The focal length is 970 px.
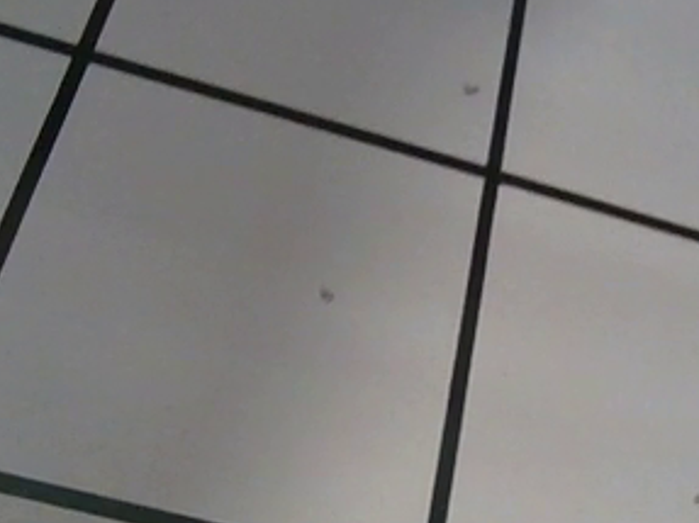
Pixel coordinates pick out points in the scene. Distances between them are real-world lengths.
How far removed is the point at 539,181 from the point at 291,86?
0.211 feet

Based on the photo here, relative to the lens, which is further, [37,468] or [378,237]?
[378,237]

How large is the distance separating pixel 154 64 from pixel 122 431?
90mm

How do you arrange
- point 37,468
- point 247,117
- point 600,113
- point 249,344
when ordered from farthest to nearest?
point 600,113 → point 247,117 → point 249,344 → point 37,468

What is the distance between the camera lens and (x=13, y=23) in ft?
0.75

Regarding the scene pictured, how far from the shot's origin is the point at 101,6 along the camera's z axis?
23.7 cm

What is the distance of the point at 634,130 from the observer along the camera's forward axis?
251 millimetres

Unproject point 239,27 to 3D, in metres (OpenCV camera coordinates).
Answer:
(-0.026, -0.056, 0.241)

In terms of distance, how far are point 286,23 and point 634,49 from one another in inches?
3.77

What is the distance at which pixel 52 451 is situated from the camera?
0.18 meters

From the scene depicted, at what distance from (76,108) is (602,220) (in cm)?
12.6

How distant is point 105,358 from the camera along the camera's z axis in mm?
195

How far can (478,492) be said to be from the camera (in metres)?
0.20

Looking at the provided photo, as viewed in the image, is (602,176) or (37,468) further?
(602,176)

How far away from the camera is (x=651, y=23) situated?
27.1 cm

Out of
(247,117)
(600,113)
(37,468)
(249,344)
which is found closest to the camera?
(37,468)

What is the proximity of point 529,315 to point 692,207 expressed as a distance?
0.06m

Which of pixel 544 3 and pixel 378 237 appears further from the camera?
pixel 544 3

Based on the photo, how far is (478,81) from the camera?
249mm

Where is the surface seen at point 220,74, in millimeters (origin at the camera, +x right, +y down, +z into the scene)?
(-30, -44, 234)

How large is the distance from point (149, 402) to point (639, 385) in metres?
0.11

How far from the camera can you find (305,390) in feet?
0.66

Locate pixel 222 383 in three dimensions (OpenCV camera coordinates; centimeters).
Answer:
(-2.6, 2.5, 19.7)
